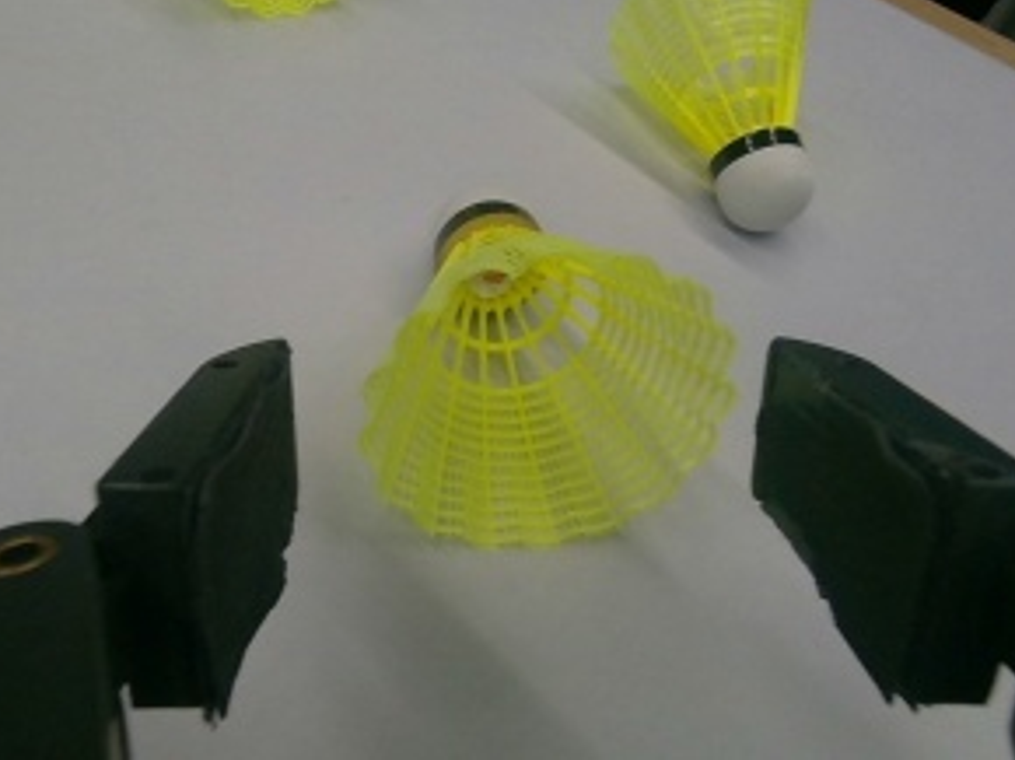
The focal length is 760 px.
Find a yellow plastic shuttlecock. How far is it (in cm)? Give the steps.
Pixel: (712, 15)
Edge pixels: (628, 80), (799, 80)
Apparent size = 799 - 628 = 171 px
Physical size ≈ 5.1 cm
Distance = focal length × physical size / apparent size = 760 × 5.1 / 171 = 22.7 cm
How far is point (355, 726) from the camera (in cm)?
12.5
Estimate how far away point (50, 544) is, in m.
0.06
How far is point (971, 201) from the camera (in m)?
0.27
